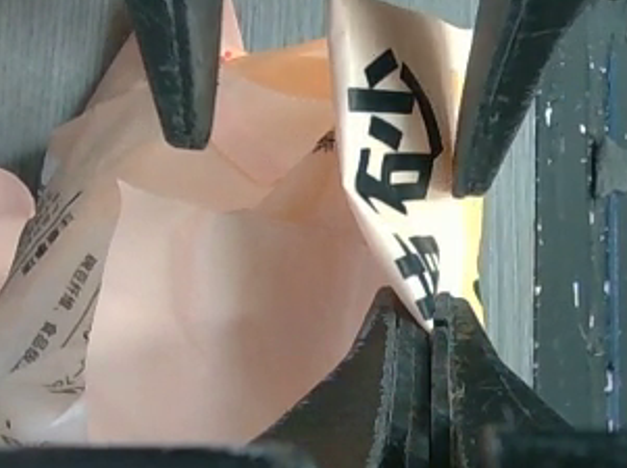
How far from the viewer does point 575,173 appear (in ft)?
1.36

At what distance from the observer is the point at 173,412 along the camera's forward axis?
15.1cm

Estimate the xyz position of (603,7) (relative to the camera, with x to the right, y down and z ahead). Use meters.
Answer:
(0.163, -0.128, 0.439)

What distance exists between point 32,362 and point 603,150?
333 millimetres

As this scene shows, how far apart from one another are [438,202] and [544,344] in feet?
0.89

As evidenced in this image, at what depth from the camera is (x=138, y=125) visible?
20.6 centimetres

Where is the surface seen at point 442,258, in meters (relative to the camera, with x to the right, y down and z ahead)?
(0.022, 0.004, 0.138)

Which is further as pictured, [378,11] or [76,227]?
[76,227]

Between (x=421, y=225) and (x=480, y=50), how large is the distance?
30 millimetres

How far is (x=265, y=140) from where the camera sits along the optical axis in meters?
0.19

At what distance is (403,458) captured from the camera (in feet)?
0.29

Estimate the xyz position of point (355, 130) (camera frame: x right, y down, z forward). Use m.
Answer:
(0.007, -0.016, 0.127)

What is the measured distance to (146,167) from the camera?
7.51 inches

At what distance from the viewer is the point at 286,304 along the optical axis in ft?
0.49

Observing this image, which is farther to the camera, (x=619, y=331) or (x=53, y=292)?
(x=619, y=331)

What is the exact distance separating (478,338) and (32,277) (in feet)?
0.40

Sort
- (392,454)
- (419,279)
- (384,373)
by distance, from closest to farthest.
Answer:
(392,454) < (384,373) < (419,279)

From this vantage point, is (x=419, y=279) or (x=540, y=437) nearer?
(x=540, y=437)

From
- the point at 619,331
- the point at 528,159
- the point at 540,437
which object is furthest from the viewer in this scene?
the point at 619,331

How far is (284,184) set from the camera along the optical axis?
16.4 cm

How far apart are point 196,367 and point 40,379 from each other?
0.04 meters

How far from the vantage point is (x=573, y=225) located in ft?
1.34

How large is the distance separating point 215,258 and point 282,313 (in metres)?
0.02
